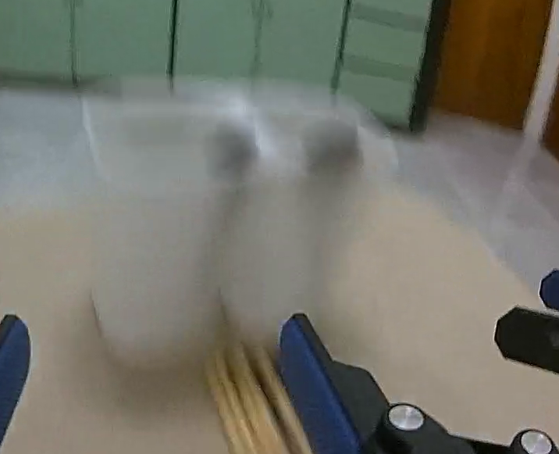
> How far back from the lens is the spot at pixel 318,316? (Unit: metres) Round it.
0.30m.
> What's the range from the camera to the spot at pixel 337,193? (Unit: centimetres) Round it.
22cm.
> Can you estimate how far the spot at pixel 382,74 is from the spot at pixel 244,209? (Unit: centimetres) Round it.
199cm.
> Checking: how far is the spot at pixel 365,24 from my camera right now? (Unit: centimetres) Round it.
191cm.
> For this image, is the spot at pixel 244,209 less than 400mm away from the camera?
Yes.
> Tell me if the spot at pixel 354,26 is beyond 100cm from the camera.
Yes.
